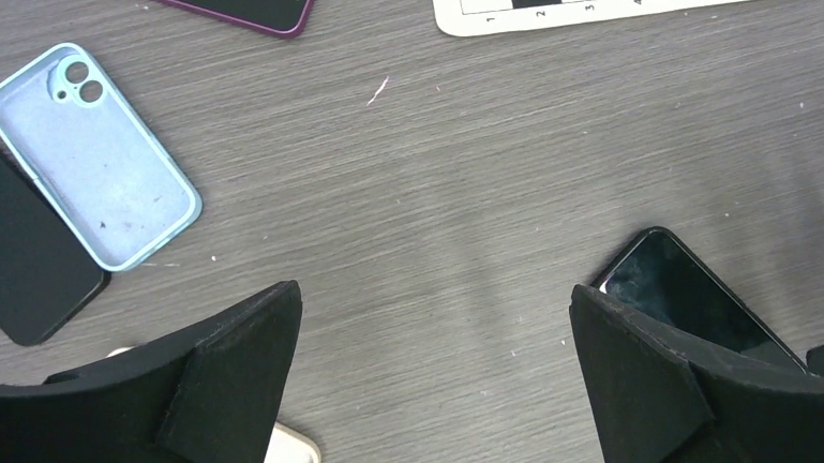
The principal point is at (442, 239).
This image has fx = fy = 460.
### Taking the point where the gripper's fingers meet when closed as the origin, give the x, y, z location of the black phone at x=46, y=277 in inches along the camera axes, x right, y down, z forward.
(-9.9, 0.2, 5.7)

